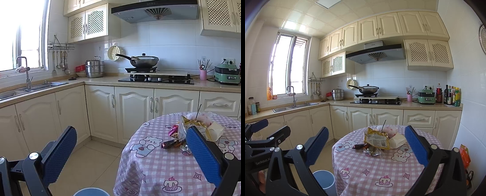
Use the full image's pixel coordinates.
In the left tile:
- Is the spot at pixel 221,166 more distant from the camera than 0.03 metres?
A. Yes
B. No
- A
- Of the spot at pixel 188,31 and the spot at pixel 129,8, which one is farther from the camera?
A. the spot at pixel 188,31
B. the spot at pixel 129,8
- A
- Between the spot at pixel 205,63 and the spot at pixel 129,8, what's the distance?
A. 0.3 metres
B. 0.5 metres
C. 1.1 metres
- C
